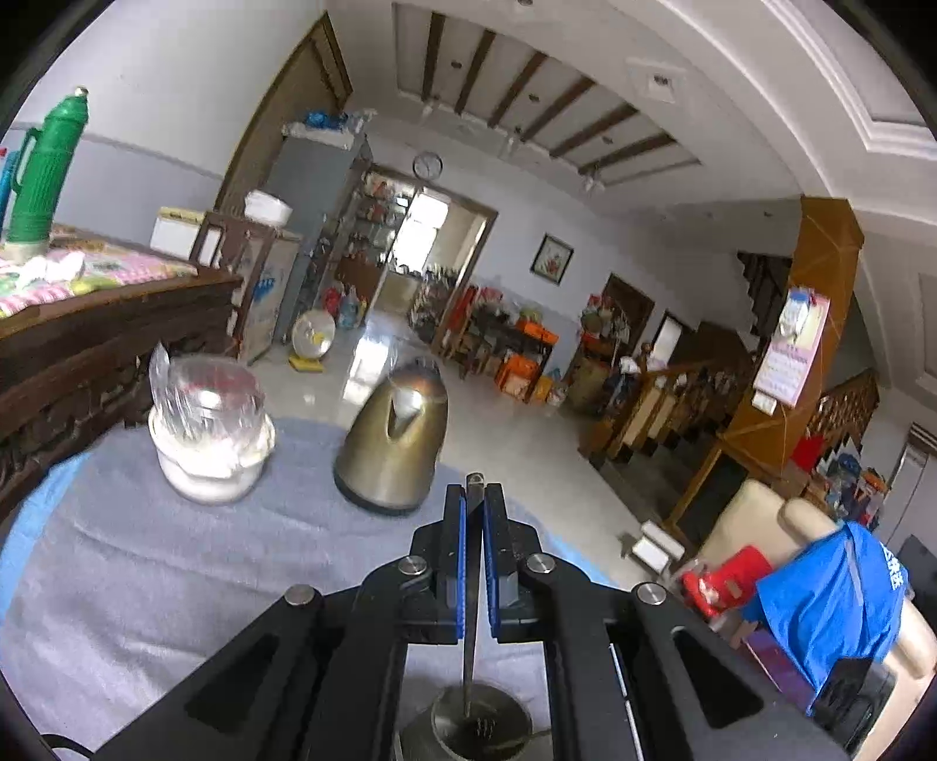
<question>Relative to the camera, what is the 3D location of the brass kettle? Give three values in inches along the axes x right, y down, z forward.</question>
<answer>(-3.8, 2.3, 18.9)</answer>
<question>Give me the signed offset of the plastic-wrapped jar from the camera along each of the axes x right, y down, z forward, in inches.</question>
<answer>(-11.2, 1.4, 12.6)</answer>
